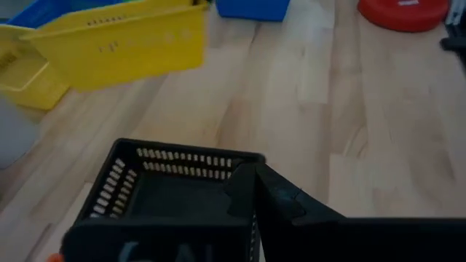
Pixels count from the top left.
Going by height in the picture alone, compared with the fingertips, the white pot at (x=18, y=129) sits higher.
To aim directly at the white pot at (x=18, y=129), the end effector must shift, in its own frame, down.
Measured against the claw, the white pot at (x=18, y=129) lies left.
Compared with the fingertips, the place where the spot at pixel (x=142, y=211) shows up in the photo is lower.
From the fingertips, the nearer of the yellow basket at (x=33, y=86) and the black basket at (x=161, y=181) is the black basket.
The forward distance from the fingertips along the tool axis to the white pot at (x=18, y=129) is 17 cm.
